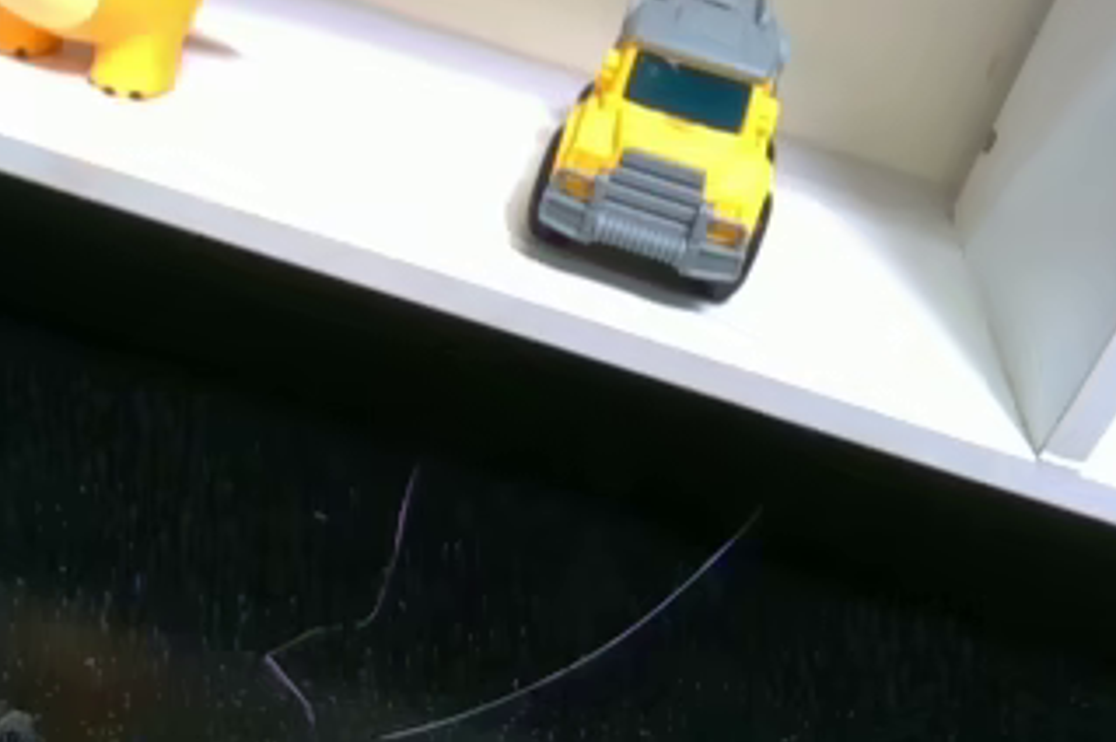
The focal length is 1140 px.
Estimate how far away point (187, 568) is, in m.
0.320
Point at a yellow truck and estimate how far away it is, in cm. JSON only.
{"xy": [652, 190], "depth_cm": 29.3}
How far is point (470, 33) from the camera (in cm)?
45.6
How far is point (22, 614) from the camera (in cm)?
29.3
